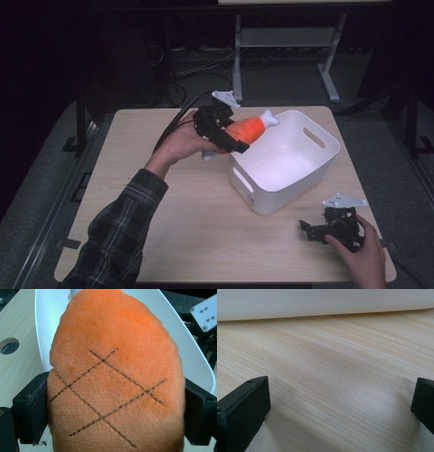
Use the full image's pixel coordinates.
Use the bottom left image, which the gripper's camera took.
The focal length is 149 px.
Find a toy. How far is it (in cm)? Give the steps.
Position in the image: (113, 373)
Endpoints: (50, 370), (181, 370)
Apparent size = 181 - 50 = 131 px
Physical size ≈ 6.2 cm
Distance = focal length · physical size / apparent size = 149 · 6.2 / 131 = 7.1 cm
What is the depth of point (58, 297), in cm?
28.2
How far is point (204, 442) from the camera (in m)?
0.07
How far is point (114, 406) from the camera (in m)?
0.06
